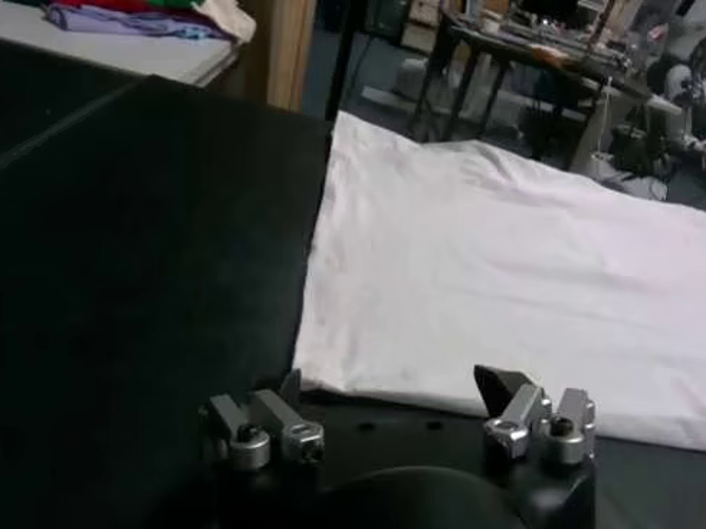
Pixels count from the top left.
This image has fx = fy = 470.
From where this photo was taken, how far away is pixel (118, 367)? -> ~24.5 cm.
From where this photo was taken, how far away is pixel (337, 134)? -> ~56.2 cm.
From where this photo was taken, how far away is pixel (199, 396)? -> ~24.3 cm.
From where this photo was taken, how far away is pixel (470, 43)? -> ~210.5 cm.
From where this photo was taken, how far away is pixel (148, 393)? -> ~23.8 cm.
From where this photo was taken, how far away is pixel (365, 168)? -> ~51.0 cm.
